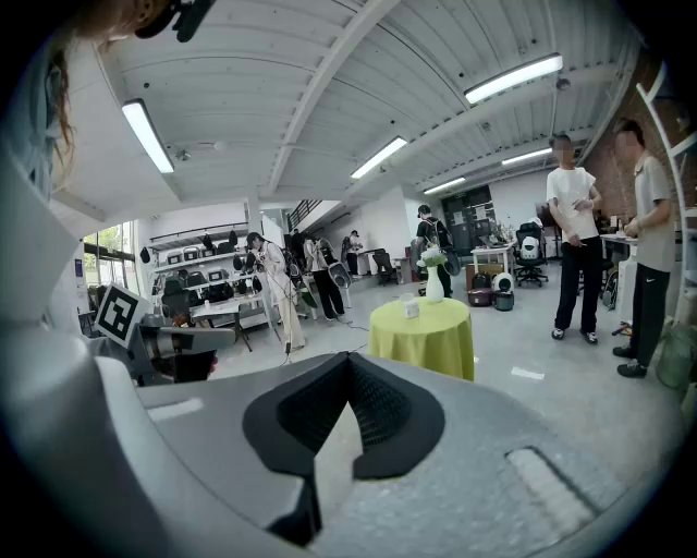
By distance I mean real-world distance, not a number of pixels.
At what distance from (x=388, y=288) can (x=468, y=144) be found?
2.566m

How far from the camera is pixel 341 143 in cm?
156.1

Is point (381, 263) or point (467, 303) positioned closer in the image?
point (467, 303)

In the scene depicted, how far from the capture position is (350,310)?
2.133m

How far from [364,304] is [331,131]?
2.078 metres

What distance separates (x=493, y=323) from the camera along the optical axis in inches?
45.27

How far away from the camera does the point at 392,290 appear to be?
8.649 feet

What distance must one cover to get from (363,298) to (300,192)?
1.887 m

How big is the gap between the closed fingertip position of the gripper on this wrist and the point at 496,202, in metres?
3.791

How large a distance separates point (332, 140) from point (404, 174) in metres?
1.563

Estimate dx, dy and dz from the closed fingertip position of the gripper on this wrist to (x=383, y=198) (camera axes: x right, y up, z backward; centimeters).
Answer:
(57.8, 158.3, -295.8)

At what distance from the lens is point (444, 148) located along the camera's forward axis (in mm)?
1852

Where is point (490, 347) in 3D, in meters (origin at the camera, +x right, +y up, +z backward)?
(0.943, -0.489, -0.914)

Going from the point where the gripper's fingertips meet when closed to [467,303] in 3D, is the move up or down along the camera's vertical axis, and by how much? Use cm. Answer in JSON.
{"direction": "down", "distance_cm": 24.1}

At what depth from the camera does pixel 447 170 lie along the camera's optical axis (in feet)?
8.036

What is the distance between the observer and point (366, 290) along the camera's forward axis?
2900mm

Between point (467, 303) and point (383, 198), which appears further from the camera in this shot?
point (383, 198)

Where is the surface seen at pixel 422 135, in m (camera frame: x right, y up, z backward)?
(0.789, 1.658, -1.525)

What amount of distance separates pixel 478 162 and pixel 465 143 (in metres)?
0.602

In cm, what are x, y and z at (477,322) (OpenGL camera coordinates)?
(107.8, -39.8, -124.1)

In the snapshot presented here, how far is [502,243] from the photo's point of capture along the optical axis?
5.626 feet

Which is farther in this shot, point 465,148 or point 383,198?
point 383,198

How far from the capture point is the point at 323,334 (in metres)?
1.559

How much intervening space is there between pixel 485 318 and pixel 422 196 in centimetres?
270.0
